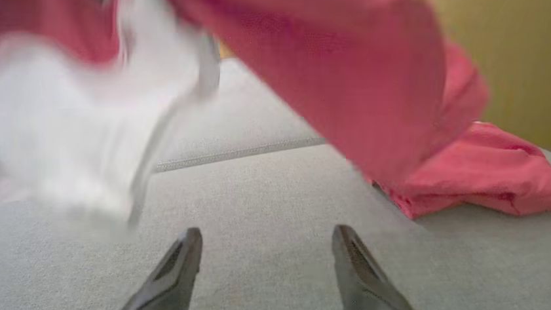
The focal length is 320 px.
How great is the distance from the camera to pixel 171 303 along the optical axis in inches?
2.87

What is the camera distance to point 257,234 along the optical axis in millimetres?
287

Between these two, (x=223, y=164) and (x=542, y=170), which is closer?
(x=542, y=170)

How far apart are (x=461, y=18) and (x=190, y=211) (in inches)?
21.28

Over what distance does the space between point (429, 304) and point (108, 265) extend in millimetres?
259

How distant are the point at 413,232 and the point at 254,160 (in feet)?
0.85

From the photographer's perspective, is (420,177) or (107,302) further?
(420,177)

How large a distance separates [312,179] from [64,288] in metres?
0.27

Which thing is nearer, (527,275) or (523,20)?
(527,275)

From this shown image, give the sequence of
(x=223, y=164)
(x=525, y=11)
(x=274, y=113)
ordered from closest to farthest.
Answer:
(x=223, y=164)
(x=525, y=11)
(x=274, y=113)

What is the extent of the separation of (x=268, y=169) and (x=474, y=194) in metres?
0.23

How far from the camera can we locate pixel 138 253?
281mm

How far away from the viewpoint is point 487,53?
587 millimetres

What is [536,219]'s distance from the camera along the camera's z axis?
0.27m

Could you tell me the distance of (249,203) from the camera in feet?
1.11

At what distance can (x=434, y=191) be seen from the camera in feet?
0.88

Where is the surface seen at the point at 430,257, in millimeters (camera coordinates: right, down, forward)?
(117, 77, 237)

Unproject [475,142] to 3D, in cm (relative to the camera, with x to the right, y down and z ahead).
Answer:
(19.8, -1.2, 33.2)

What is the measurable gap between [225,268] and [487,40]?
585 millimetres

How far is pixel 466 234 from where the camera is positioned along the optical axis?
0.26m

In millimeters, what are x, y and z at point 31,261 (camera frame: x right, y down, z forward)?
(-242, 103, 294)

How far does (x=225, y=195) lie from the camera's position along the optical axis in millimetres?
365

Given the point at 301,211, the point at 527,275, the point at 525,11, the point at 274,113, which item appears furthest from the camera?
the point at 274,113
